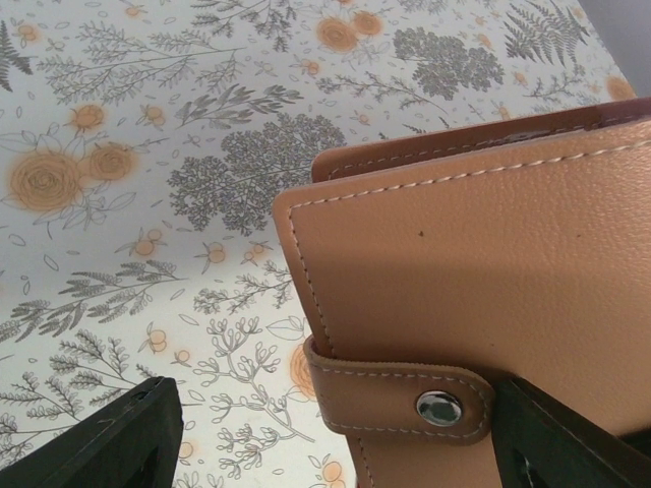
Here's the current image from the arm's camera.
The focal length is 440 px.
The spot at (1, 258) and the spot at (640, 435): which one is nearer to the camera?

The spot at (640, 435)

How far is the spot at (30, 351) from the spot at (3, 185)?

11cm

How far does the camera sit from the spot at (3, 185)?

28cm

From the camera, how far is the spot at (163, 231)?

30cm

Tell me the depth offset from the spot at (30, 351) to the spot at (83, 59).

7cm

